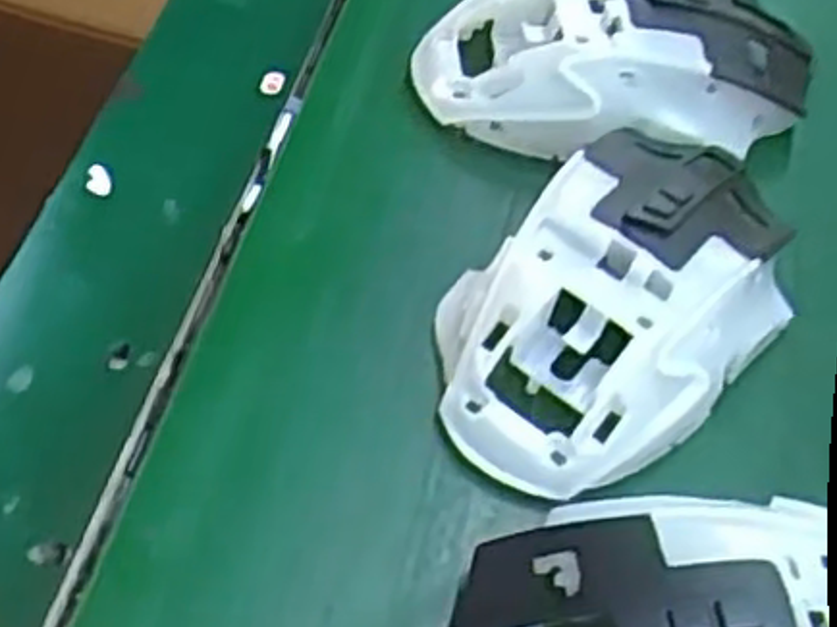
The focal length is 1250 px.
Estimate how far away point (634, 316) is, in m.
0.295
